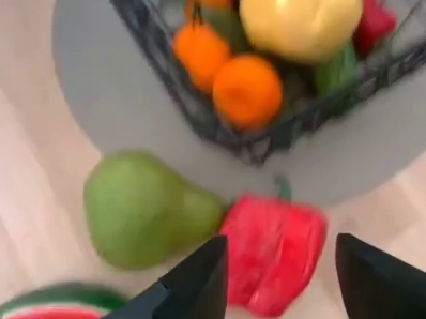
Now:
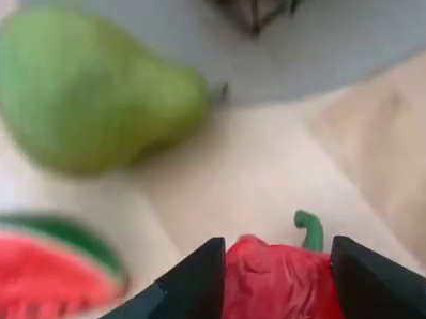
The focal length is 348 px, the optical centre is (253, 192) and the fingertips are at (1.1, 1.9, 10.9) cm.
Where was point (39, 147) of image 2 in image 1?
[118, 259]
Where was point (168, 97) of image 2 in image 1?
[201, 215]
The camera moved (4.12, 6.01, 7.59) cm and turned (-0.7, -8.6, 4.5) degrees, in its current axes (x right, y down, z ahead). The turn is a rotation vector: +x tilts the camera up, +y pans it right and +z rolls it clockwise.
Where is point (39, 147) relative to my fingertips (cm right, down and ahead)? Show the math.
Match in image 1: (118, 259)
Lens distortion: small
Without the rotation = (118, 259) rotated by (0.7, 8.6, -4.5) degrees = (181, 260)
Shift in x = 181 - 39 = 142 px
Pixels from centre = 181 - 253 = -72 px
Depth = (focal length · move right - pixels from centre · move ahead) / shift = (348 · 4.12 - (-72) · 7.59) / 142 = (1433.76 - (-546.48)) / 142 = 1980.24 / 142 = 13.9 cm
Right of the camera ≈ -8.7 cm
Down from the camera ≈ -1.8 cm
Offset = (right, down, depth) - fingertips = (-8.7, -1.8, 13.9) - (1.1, 1.9, 10.9) = (-9.8, -3.7, 3.0) cm
Between the fingers? no
